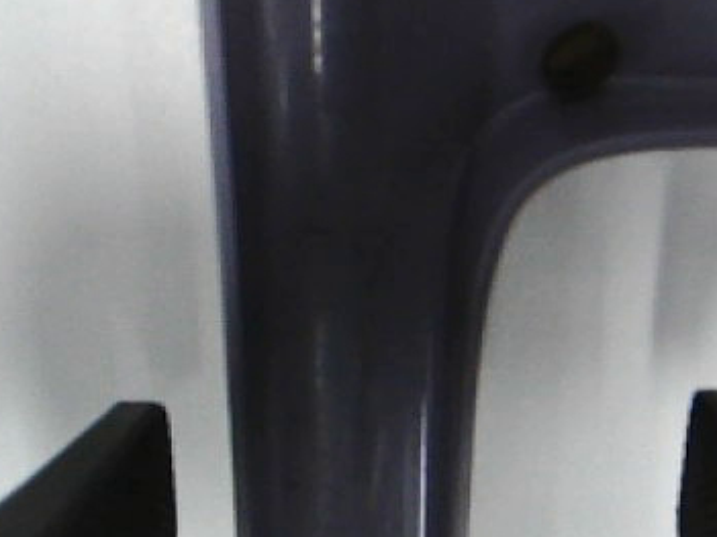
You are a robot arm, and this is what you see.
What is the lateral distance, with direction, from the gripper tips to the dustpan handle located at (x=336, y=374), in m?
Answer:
Probably 0.012 m to the left.
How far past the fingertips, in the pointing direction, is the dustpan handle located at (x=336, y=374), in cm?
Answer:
Roughly 2.0 cm ahead of the tips.
